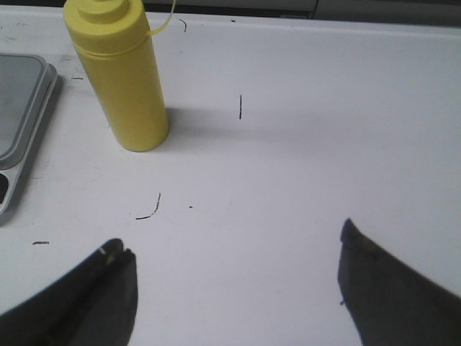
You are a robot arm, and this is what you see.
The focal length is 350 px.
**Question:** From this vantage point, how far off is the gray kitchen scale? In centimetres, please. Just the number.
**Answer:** 39.6

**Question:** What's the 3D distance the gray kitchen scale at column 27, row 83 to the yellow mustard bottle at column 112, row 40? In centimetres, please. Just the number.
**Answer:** 18.7

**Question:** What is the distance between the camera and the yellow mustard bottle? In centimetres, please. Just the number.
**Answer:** 26.7

